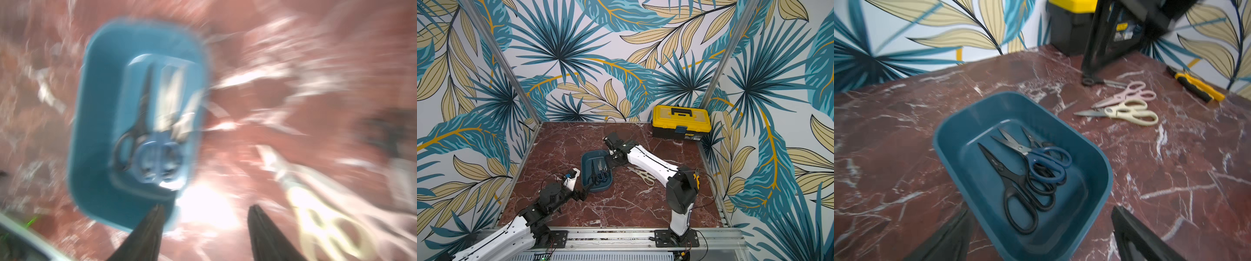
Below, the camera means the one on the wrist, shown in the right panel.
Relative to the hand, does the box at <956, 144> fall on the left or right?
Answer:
Left
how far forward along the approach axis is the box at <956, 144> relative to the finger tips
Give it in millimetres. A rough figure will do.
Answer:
Approx. 156 mm
